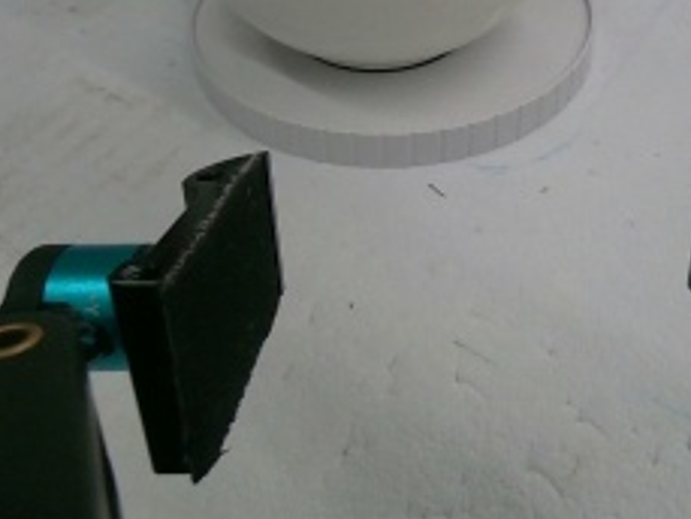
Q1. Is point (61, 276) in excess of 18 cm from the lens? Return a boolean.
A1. false

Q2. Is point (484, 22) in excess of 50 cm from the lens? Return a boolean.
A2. false

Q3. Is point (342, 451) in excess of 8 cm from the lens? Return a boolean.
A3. true

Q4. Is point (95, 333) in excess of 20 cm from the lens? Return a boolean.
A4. false

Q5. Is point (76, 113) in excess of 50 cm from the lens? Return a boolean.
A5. false

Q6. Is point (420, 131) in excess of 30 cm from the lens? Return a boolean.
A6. false

